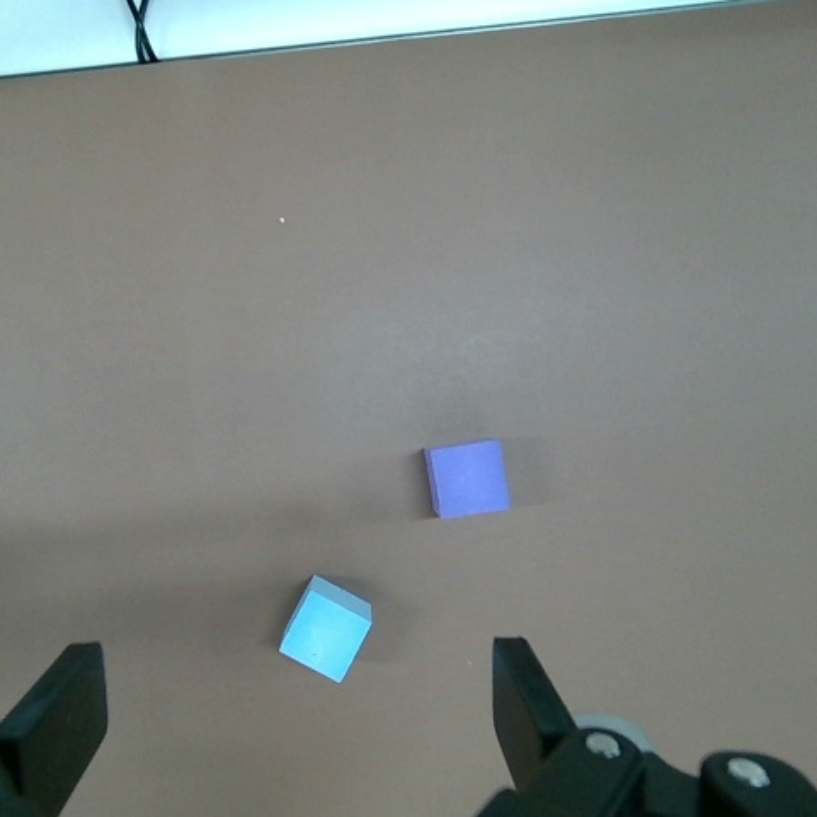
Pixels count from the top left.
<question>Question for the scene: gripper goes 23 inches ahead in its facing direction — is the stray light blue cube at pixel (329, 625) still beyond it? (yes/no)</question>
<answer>no</answer>
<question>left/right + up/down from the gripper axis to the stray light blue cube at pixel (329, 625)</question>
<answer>0.1 inches to the right, then 6.6 inches down</answer>
